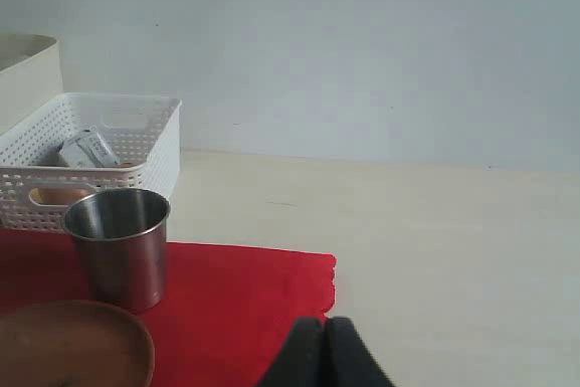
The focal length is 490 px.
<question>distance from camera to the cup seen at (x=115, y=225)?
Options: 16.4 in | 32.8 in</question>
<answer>16.4 in</answer>
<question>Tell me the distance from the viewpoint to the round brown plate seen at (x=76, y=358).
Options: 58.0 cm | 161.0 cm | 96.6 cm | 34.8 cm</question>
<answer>34.8 cm</answer>
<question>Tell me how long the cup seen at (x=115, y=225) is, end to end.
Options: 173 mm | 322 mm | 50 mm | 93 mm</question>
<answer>93 mm</answer>
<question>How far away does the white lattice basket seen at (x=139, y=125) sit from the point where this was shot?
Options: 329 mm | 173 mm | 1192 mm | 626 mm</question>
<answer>626 mm</answer>
